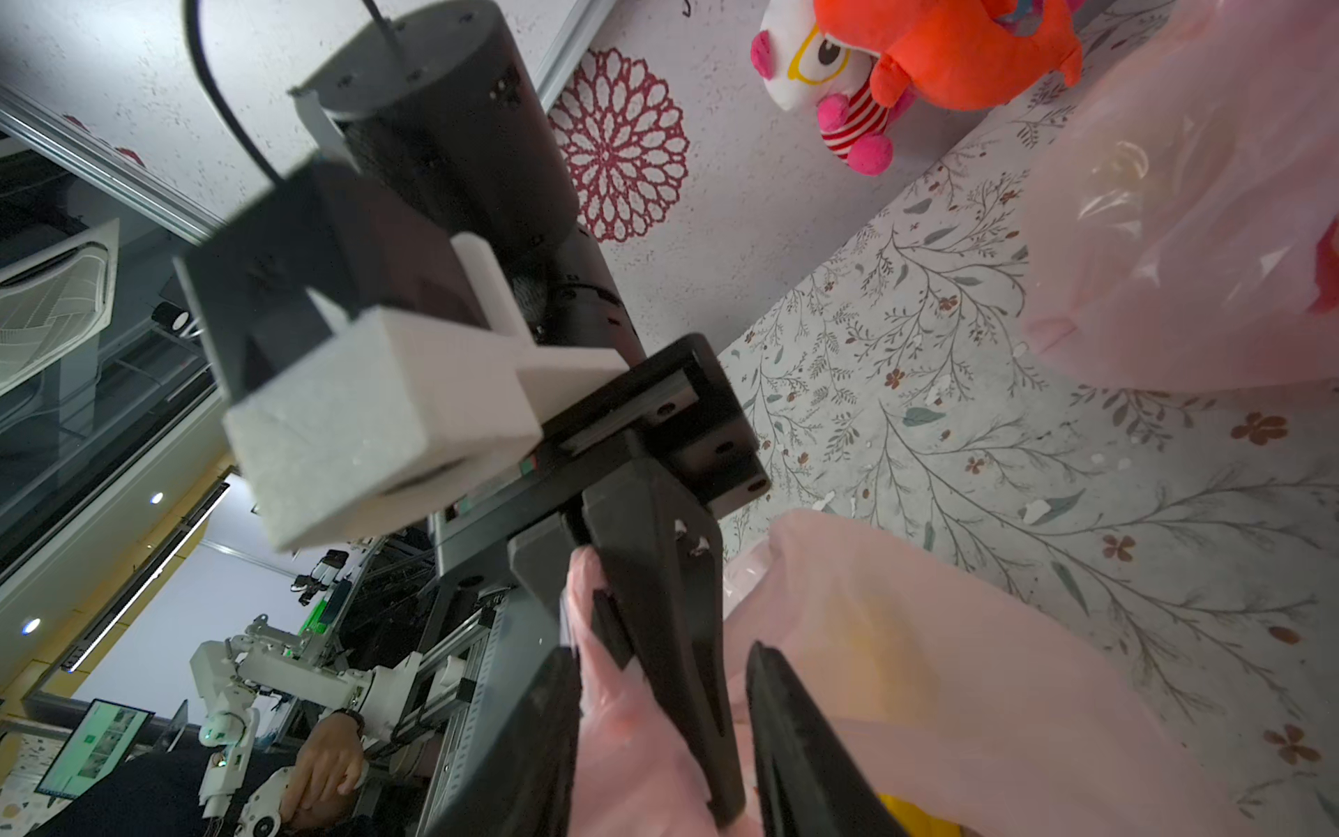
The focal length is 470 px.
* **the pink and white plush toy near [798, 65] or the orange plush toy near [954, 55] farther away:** The pink and white plush toy
